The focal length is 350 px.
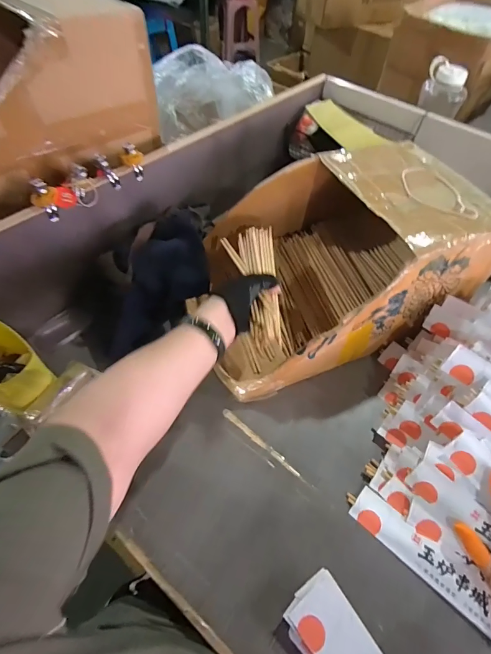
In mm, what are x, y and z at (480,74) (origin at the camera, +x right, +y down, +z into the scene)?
(703, -759, 1008)

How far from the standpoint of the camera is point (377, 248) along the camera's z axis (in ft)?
2.34

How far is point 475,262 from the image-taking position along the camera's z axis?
20.94 inches

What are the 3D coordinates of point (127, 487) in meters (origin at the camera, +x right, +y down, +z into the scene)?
(-0.112, 0.152, 0.347)

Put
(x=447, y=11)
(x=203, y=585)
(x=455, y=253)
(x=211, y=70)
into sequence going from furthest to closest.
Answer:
1. (x=447, y=11)
2. (x=211, y=70)
3. (x=455, y=253)
4. (x=203, y=585)

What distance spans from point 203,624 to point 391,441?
1.089ft

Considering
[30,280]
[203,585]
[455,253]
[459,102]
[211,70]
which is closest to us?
[203,585]

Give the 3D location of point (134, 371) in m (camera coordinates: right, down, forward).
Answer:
(-0.109, 0.043, 0.356)

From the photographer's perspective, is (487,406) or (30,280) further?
(30,280)

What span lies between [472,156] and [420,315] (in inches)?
16.79

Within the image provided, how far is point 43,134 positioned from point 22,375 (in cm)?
36.6

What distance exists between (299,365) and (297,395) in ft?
0.22

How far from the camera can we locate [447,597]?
1.390 ft

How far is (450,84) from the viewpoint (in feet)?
2.59

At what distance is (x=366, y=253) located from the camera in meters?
0.71

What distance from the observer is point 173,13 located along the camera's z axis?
219.4 centimetres

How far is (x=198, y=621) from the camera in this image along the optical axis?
416 millimetres

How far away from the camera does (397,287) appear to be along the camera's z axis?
50.4 cm

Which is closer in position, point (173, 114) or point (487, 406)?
point (487, 406)

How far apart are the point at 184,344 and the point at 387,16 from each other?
2.08 metres

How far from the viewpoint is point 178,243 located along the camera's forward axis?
59.8 cm

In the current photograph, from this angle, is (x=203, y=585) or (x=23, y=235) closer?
(x=203, y=585)

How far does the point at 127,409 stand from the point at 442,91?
3.218 feet
